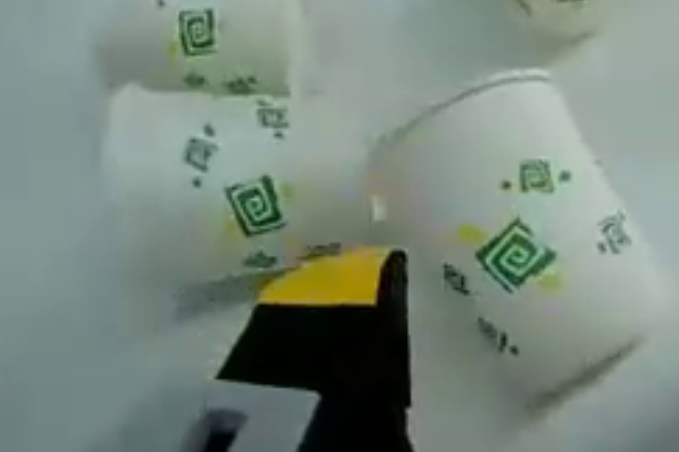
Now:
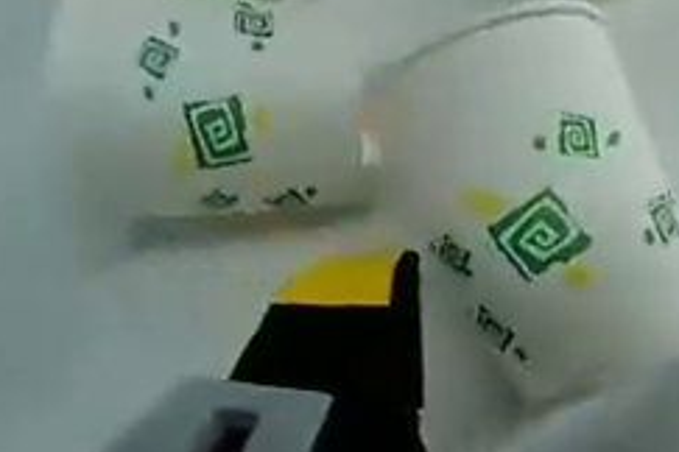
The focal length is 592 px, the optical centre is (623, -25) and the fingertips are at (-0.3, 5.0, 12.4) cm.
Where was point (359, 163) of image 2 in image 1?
[370, 219]
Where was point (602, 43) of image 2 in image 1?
[552, 99]
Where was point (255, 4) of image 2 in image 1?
[270, 100]
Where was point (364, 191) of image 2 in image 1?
[377, 240]
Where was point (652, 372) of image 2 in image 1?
[634, 363]
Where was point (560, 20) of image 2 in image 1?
[515, 87]
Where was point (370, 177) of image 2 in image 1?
[380, 229]
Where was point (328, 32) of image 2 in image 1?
[333, 116]
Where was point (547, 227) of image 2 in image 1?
[520, 249]
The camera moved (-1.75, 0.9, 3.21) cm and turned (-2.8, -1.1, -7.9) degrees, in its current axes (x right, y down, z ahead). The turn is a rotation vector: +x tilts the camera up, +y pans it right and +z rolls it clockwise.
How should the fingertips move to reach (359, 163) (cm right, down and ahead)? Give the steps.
Same point in image 1: (370, 219)
Lens distortion: too large to triangulate
Estimated depth ≈ 13.1 cm
Right of the camera ≈ -6.6 cm
Down from the camera ≈ 4.7 cm
From the fingertips = (right, down, depth) − fingertips = (-6.6, 4.7, 13.1) − (-0.3, 5.0, 12.4) = (-6.3, -0.3, 0.7) cm
Would closing now pinch that exact spot? no
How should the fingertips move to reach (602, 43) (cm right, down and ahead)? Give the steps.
Same point in image 1: (552, 99)
Lens distortion: small
With the camera's turn undone = (552, 99) rotated by (2.8, 1.1, 7.9) degrees = (550, 59)
Parallax in x = 550 − 602 = -52 px
Pixels from centre = 550 − 623 = -73 px
Depth = (focal length × move right − pixels from centre × move ahead) / parallax = (592 × (-1.75) − (-73) × 3.21) / (-52) = (-1036 − (-234.33)) / (-52) = -801.67 / (-52) = 15.4 cm
Right of the camera = (x − centre x) × depth / focal length = (602 − 623) × 15.4 / 592 = -0.5 cm
Down from the camera = (y − centre y) × depth / focal length = (43 − (-25)) × 15.4 / 592 = 1.8 cm
From the fingertips = (right, down, depth) − fingertips = (-0.5, 1.8, 15.4) − (-0.3, 5.0, 12.4) = (-0.2, -3.2, 3.0) cm
Would closing now pinch that exact spot? no
